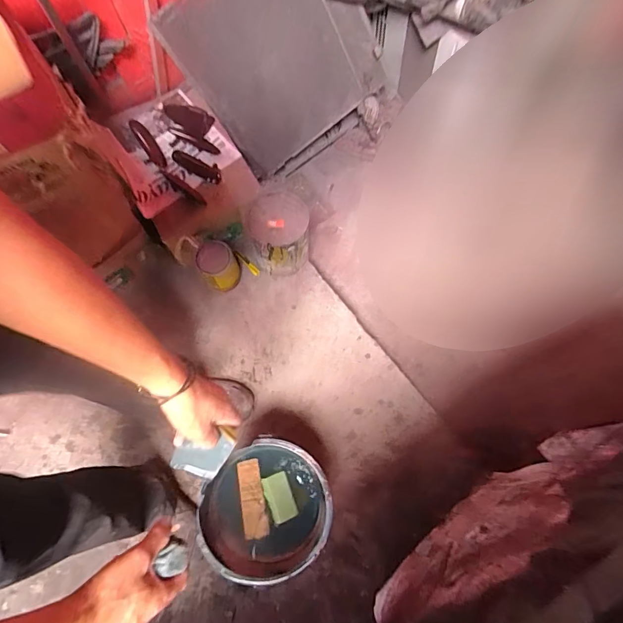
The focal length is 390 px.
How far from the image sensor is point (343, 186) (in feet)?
4.291

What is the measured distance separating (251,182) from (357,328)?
0.481m

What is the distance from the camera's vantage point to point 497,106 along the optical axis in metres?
1.059

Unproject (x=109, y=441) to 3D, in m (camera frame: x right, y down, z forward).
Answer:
(-0.532, 0.340, 1.038)

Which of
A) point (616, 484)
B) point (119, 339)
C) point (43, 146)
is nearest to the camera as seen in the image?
point (119, 339)

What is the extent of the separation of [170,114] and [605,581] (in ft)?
4.163

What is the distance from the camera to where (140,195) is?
1.027 meters

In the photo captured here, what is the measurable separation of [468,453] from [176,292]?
892mm

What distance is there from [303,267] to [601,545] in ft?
2.895

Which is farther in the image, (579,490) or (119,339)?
(579,490)

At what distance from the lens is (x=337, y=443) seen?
3.301ft

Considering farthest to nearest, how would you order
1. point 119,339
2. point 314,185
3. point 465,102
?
point 314,185 → point 465,102 → point 119,339

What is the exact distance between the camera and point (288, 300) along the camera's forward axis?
1127mm

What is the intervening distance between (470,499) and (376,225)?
802mm

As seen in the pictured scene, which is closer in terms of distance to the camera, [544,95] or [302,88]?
[544,95]

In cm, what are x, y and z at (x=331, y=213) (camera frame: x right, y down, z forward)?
(6.4, -32.1, 129.5)

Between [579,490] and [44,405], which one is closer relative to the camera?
[579,490]

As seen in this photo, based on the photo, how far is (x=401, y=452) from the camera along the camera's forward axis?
98.7 cm

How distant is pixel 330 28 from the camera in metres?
1.065

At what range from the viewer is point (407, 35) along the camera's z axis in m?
1.058

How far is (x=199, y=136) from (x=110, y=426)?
81.6 centimetres

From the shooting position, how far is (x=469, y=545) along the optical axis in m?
0.673

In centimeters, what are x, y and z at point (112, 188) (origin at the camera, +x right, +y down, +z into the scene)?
(-43.2, -26.6, 85.6)
